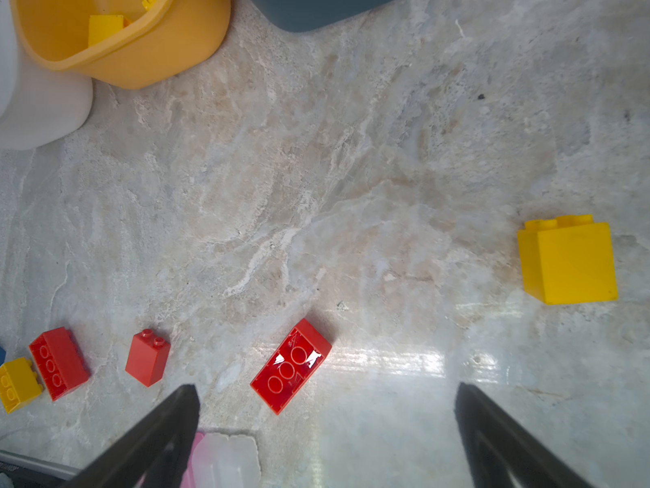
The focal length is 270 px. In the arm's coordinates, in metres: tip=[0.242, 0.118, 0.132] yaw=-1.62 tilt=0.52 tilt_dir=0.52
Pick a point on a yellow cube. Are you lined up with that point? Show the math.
Yellow cube: pixel (567, 261)
Where the gripper would land: (371, 308)
Gap right in the image ≈ 0.109 m
Gap up in the image ≈ 0.039 m
Image right, in the arm's axes = (cos(yaw), sin(yaw)) = (cos(-1.62), sin(-1.62)) = (-0.049, -0.999)
Image up, in the arm's axes = (-sin(yaw), cos(yaw)) = (0.999, -0.049)
Move = gap right · image right + gap up · image up = 0.109 · (-0.049, -0.999) + 0.039 · (0.999, -0.049) = (0.034, -0.111) m
New position = tip + move = (0.242, 0.118) + (0.034, -0.111) = (0.276, 0.007) m
Length of the move = √(0.034² + (-0.111)²) = 0.116 m
Lined up (within 0.02 m)? 0.116 ≥ 0.02, so no
